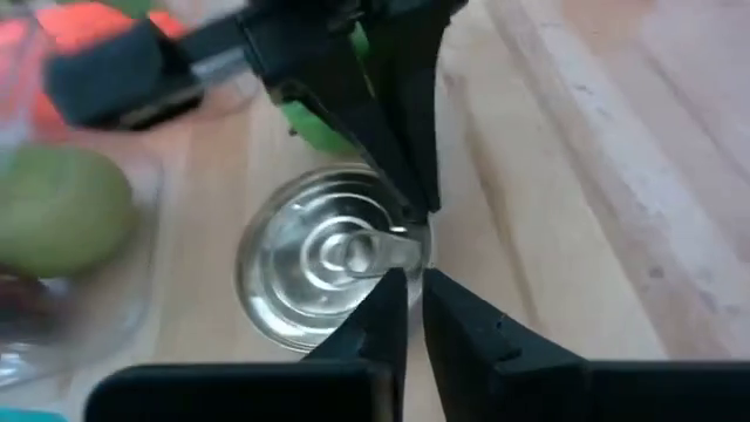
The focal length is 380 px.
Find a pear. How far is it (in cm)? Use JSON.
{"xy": [68, 215], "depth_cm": 19.5}
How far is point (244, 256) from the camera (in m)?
0.197
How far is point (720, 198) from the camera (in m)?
0.180
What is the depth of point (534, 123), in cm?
22.5
